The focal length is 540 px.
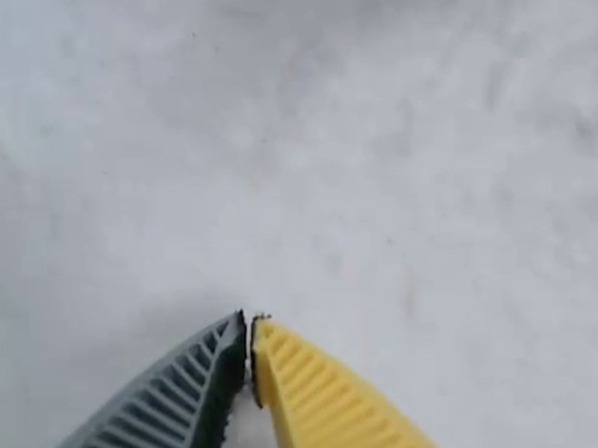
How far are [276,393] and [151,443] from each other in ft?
0.09

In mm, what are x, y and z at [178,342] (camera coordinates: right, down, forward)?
(-33, 33, 149)

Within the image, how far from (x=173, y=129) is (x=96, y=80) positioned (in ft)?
0.10

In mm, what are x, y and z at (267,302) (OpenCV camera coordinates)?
(-8, 21, 146)

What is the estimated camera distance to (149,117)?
0.535 ft

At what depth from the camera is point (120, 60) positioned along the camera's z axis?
0.17m

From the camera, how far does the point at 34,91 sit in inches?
6.82

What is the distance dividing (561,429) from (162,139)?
129 mm

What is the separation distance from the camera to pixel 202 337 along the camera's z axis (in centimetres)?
11.8

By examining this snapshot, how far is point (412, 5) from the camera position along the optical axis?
15.2cm

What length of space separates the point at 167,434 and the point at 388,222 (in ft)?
0.26

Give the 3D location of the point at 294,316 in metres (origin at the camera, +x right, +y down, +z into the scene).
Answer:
(-0.001, 0.025, 0.144)

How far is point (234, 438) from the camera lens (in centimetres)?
14.0

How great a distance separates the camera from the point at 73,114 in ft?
0.55

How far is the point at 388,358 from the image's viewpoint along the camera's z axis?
0.452ft

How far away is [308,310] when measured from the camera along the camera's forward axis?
5.67 inches

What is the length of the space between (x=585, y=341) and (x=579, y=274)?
1.6 cm
